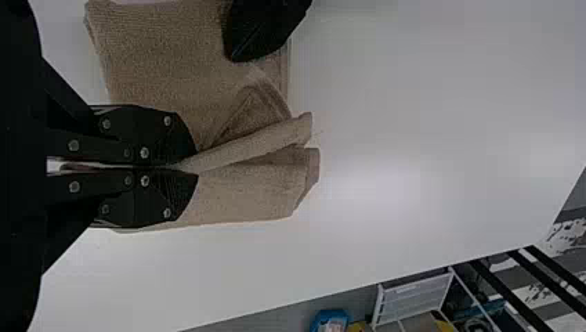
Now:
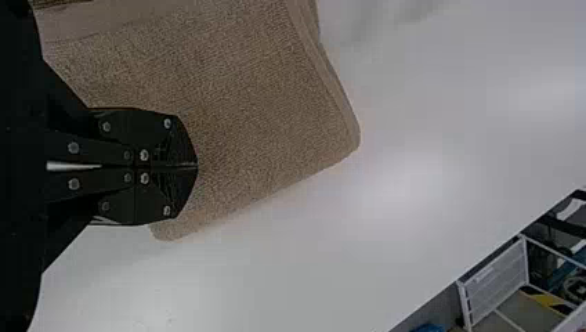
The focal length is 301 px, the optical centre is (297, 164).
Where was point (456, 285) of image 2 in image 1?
[378, 289]
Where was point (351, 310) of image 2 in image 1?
[243, 283]
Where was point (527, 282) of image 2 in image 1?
[439, 309]
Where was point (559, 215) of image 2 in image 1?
[492, 266]
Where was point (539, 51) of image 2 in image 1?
[480, 146]
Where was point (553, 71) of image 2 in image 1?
[487, 165]
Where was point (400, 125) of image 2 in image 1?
[332, 164]
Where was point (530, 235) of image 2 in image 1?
[459, 273]
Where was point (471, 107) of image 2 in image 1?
[402, 170]
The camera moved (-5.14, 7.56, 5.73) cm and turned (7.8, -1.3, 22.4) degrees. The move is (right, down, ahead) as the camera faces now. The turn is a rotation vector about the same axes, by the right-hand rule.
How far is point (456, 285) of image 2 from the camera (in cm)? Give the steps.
In image 1: (378, 289)
Lens distortion: small
With the camera's turn undone = (378, 289) rotated by (-7.8, 1.3, -22.4) degrees = (443, 295)
Disparity in x = 443 - 456 = -13 px
Pixels from centre = 443 - 297 = 146 px
Depth = (focal length × move right - pixels from centre × move ahead) / disparity = (301 × (-5.14) - 146 × 5.73) / (-13) = (-1547.14 - 836.58) / (-13) = -2383.72 / (-13) = 183.4 cm
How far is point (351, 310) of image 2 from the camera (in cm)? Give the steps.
In image 1: (243, 283)
Lens distortion: small
With the camera's turn undone = (243, 283) rotated by (-7.8, 1.3, -22.4) degrees = (307, 344)
Disparity in x = 307 - 351 = -44 px
Pixels from centre = 307 - 297 = 10 px
Depth = (focal length × move right - pixels from centre × move ahead) / disparity = (301 × (-5.14) - 10 × 5.73) / (-44) = (-1547.14 - 57.3) / (-44) = -1604.44 / (-44) = 36.5 cm
